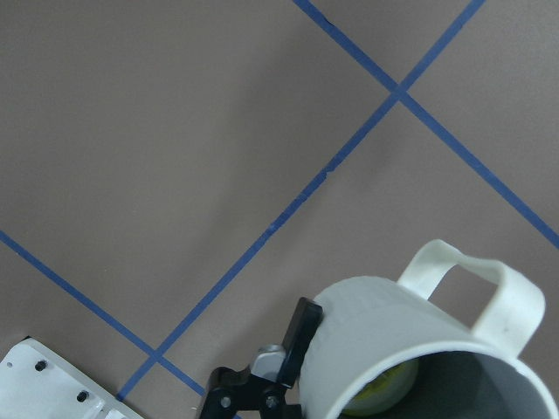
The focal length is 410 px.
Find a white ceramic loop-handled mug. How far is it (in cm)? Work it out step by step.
Pixel: (381, 323)
Opposite edges: (318, 329), (535, 329)
Apparent span = 535 - 318 = 217 px
Real span: about 8.6 cm
Depth = focal length * real span / apparent span = 410 * 8.6 / 217 = 16.2 cm
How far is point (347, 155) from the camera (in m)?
0.410
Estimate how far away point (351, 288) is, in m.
0.203
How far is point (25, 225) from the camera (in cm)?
44.7
